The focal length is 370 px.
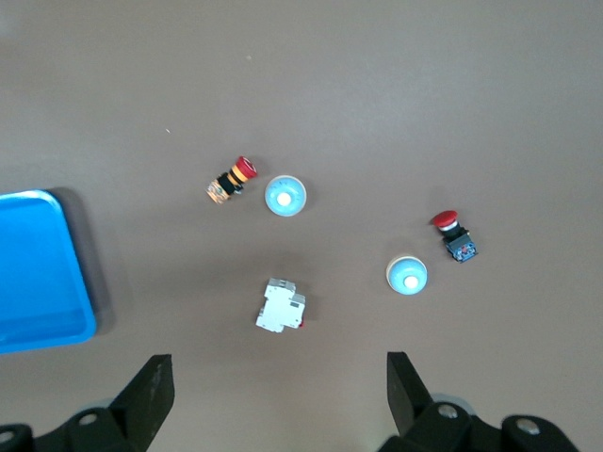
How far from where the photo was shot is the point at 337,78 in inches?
21.20

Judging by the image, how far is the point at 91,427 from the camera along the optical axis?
10.0cm

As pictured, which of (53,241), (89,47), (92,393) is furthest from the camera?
(92,393)

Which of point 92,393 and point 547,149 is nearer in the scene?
point 547,149

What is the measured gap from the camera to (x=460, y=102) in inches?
21.18

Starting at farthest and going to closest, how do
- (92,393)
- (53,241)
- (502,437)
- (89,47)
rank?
(92,393) > (53,241) > (89,47) > (502,437)

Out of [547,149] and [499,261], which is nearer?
[547,149]

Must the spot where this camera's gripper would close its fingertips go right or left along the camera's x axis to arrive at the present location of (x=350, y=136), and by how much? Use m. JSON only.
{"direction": "right", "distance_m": 0.083}

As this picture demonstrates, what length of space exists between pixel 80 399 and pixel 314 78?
0.711 metres

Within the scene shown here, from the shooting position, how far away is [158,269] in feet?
2.019

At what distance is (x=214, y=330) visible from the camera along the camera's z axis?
2.088ft

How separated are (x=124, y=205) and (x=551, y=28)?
0.694m

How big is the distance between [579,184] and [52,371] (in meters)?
0.957

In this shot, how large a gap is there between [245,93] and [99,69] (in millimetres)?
226

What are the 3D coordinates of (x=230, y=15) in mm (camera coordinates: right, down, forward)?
(-106, -308, 526)

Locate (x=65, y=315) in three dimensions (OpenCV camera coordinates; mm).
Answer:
(-419, 156, 636)

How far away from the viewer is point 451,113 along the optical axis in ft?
1.779

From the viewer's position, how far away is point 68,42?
1.781 feet

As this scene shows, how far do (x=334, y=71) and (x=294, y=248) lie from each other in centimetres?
27.9

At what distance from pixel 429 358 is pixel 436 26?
1.734 ft

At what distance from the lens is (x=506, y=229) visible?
0.576 meters

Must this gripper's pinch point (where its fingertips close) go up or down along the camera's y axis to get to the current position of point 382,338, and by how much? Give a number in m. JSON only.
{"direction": "down", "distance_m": 0.132}

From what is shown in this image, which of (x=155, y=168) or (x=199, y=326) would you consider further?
(x=199, y=326)

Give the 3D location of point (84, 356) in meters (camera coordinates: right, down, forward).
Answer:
(-0.399, 0.235, 0.658)

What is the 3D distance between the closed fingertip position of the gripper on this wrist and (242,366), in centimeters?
53.1

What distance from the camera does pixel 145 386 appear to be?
0.124 metres

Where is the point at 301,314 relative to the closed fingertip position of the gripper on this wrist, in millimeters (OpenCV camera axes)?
(7, 81, 422)
